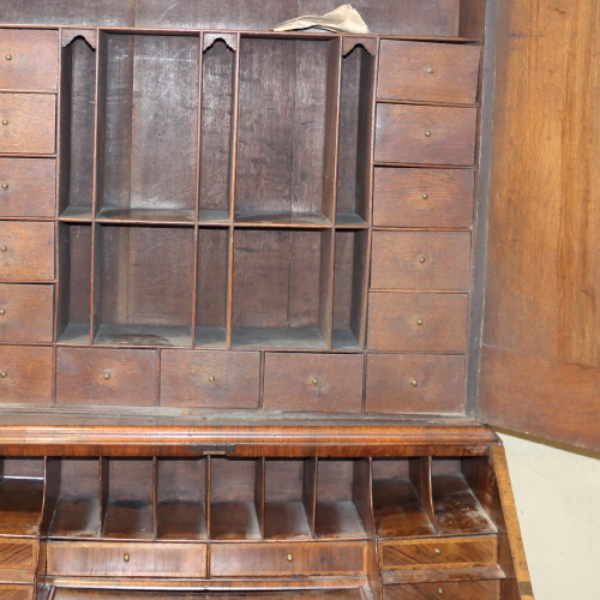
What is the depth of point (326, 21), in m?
1.985
